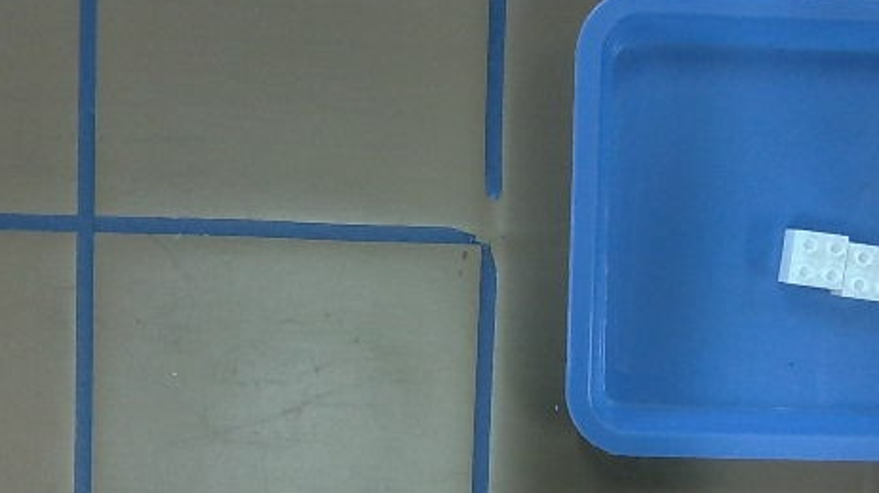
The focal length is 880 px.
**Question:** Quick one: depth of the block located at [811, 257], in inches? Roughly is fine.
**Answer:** Roughly 20 in.

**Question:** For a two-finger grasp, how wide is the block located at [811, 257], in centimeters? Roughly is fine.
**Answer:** Around 4 cm across.

